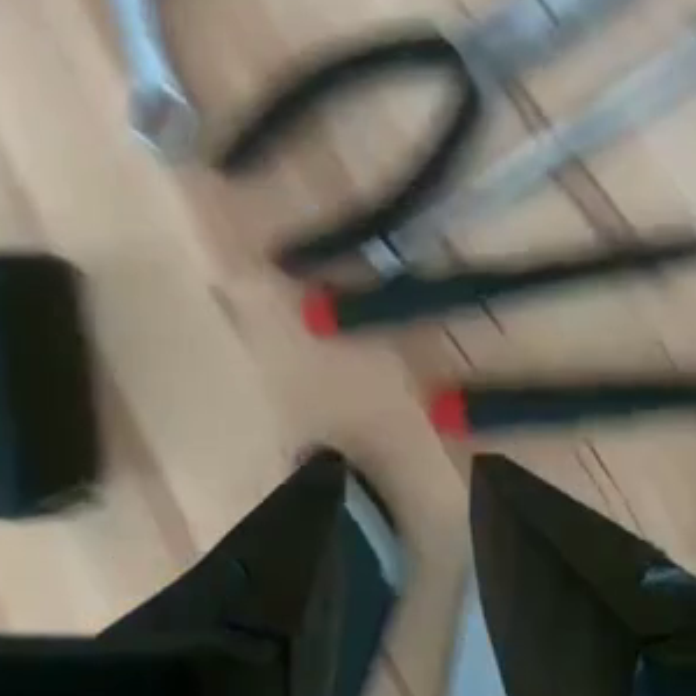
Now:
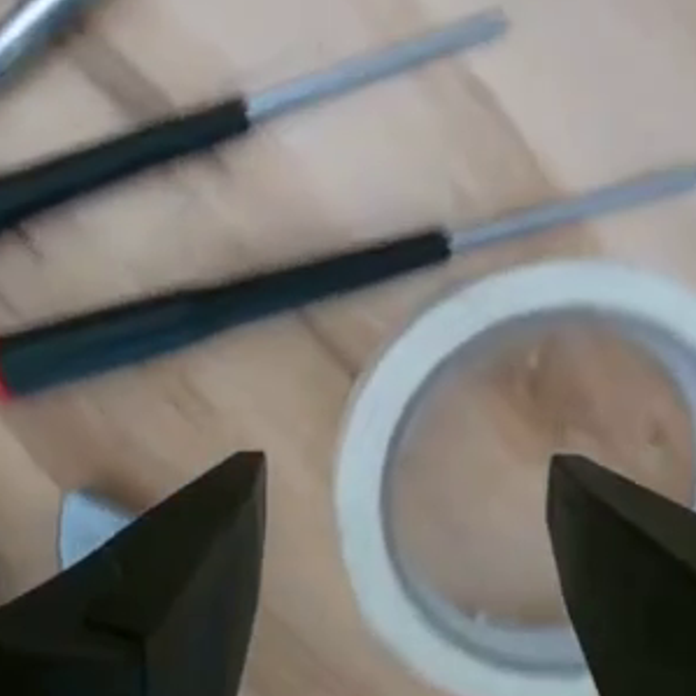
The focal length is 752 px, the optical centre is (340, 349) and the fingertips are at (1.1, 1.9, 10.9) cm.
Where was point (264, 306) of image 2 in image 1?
[675, 402]
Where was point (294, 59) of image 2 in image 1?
out of view
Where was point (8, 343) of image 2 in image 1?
[474, 395]
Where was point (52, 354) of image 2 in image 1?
[495, 407]
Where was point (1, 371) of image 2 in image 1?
[466, 415]
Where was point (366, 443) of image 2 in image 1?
out of view
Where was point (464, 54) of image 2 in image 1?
out of view
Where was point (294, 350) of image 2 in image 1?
[693, 445]
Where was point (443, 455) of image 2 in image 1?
out of view
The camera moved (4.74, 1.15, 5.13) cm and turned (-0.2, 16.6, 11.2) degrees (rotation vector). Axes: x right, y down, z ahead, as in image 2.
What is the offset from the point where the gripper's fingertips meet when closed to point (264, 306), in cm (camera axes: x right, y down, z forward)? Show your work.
Same point in image 1: (675, 402)
Lens distortion: small
Without the rotation = (675, 402) rotated by (0.2, -16.6, -11.2) degrees = (442, 355)
Shift in x = 442 − 264 = 178 px
Pixels from centre = 442 − 340 = 102 px
Depth = (focal length × move right − pixels from centre × move ahead) ÷ shift = (752 × 4.74 − 102 × 5.13) ÷ 178 = (3564.48 − 523.26) ÷ 178 = 3041.22 ÷ 178 = 17.1 cm
Right of the camera = (x − centre x) × depth ÷ focal length = (264 − 340) × 17.1 ÷ 752 = -1.7 cm
Down from the camera = (y − centre y) × depth ÷ focal length = (306 − 349) × 17.1 ÷ 752 = -1.0 cm
Offset = (right, down, depth) − fingertips = (-1.7, -1.0, 17.1) − (1.1, 1.9, 10.9) = (-2.8, -2.9, 6.2) cm
If I closed now, would that point be between the fingertips? no
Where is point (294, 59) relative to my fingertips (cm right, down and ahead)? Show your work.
Same point in image 1: out of view, so can't triangulate
Estimated depth ≈ 16.3 cm
Right of the camera = (x − centre x) × depth ÷ focal length = (294 − 340) × 16.3 ÷ 752 = -1.0 cm
Down from the camera = (y − centre y) × depth ÷ focal length = (59 − 349) × 16.3 ÷ 752 = -6.3 cm
Offset = (right, down, depth) − fingertips = (-1.0, -6.3, 16.3) − (1.1, 1.9, 10.9) = (-2.1, -8.2, 5.4) cm
If I closed now, would that point be between the fingertips? no
